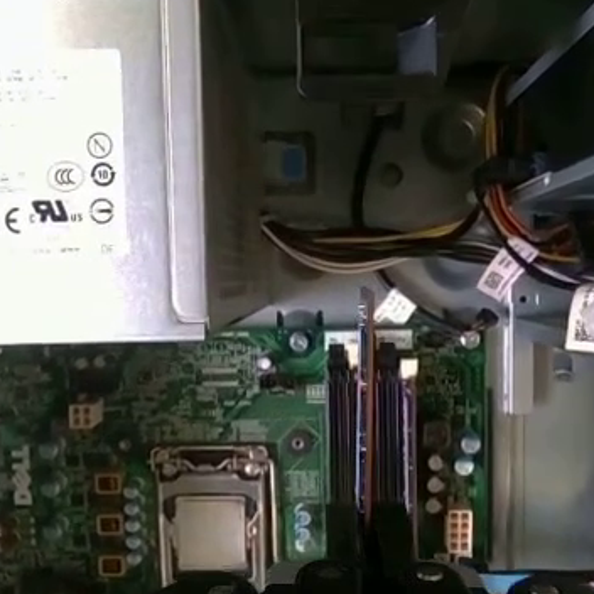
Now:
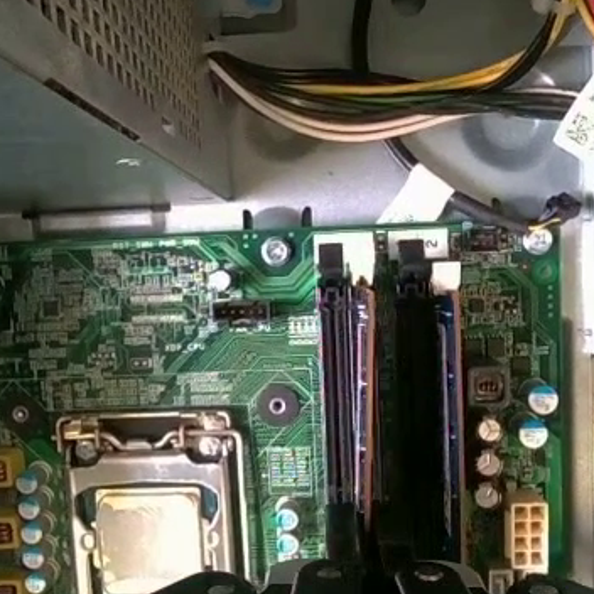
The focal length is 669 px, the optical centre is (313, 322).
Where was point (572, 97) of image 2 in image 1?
[493, 250]
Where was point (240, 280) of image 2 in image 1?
[275, 361]
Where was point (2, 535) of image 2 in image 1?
[112, 526]
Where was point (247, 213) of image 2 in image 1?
[279, 313]
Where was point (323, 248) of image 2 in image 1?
[331, 347]
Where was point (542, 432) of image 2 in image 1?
[470, 465]
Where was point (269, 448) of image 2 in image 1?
[291, 471]
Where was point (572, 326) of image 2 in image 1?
[494, 392]
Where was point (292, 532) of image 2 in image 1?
[306, 526]
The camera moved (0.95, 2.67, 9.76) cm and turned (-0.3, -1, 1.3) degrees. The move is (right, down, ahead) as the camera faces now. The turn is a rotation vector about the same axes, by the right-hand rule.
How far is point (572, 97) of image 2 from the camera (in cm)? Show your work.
Match in image 1: (493, 250)
Lens distortion: small
Without the rotation = (493, 250) rotated by (0.3, 1, -1.3) degrees = (504, 242)
Parallax in y = 242 − 97 = 145 px
Pixels from centre = 242 − 322 = -80 px
Depth = (focal length × move down − pixels from centre × move ahead) ÷ parallax = (669 × 2.67 − (-80) × 9.76) ÷ 145 = (1786.23 − (-780.8)) ÷ 145 = 2567.03 ÷ 145 = 17.7 cm
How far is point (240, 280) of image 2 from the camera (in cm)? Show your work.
Match in image 1: (275, 361)
Lens distortion: small
Without the rotation = (275, 361) rotated by (0.3, 1, -1.3) degrees = (288, 358)
Parallax in y = 358 − 280 = 78 px
Pixels from centre = 358 − 322 = 36 px
Depth = (focal length × move down − pixels from centre × move ahead) ÷ parallax = (669 × 2.67 − 36 × 9.76) ÷ 78 = (1786.23 − 351.36) ÷ 78 = 1434.87 ÷ 78 = 18.4 cm
